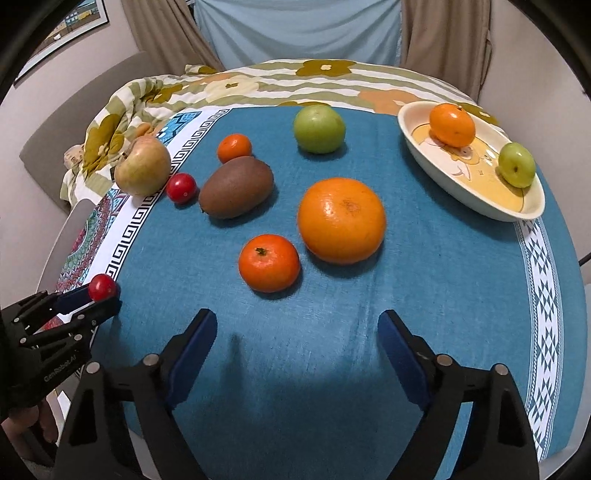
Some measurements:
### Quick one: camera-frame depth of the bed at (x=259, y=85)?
30 inches

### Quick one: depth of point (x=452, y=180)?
6 inches

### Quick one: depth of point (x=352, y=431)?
4 inches

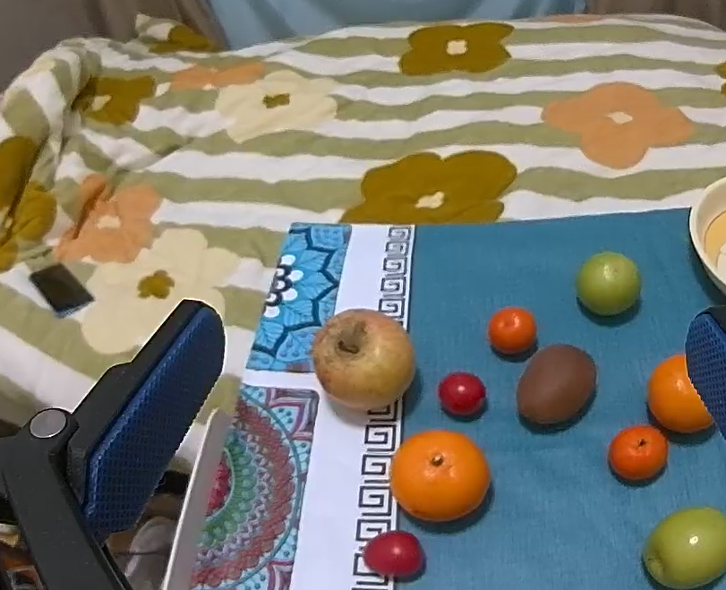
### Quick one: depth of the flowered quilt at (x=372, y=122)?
41 inches

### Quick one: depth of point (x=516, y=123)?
37 inches

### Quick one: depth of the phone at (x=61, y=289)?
33 inches

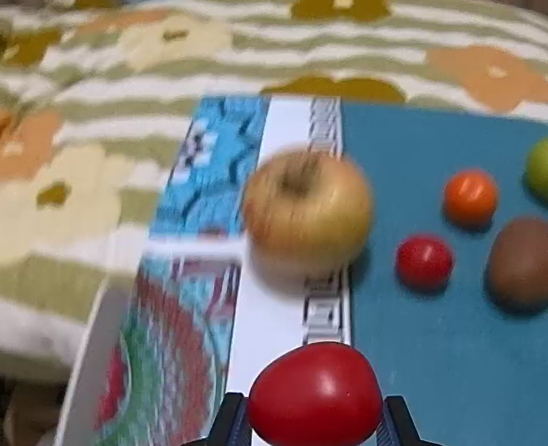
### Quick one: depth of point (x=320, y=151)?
9 inches

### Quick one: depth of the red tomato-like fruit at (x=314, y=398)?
4 inches

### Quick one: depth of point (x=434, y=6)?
41 inches

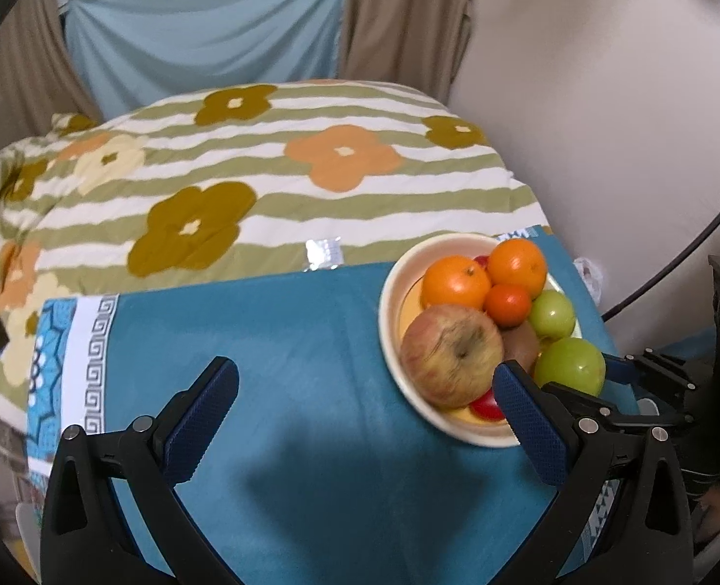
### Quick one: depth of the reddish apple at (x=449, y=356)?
7 inches

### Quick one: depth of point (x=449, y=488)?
7 inches

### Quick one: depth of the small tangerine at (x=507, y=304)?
8 inches

